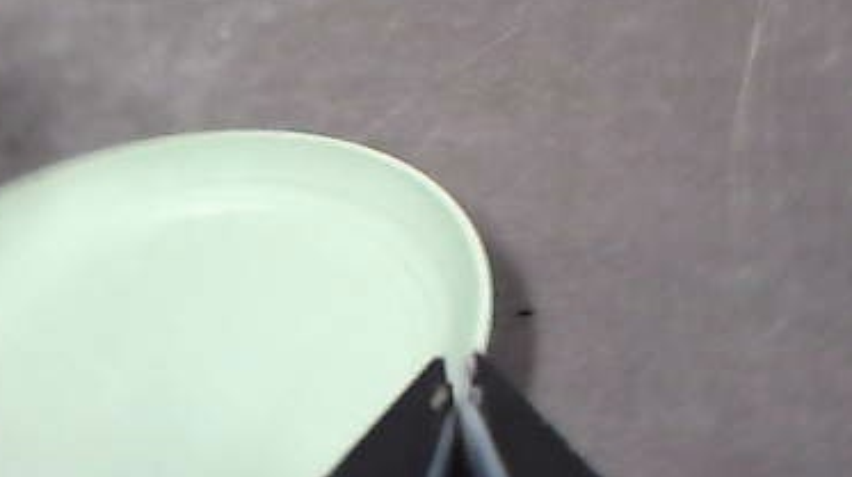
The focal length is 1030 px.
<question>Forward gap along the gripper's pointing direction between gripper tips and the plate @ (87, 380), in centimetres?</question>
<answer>14.8 cm.</answer>
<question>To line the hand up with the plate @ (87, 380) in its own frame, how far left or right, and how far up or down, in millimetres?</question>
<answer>Left 109 mm / down 92 mm.</answer>
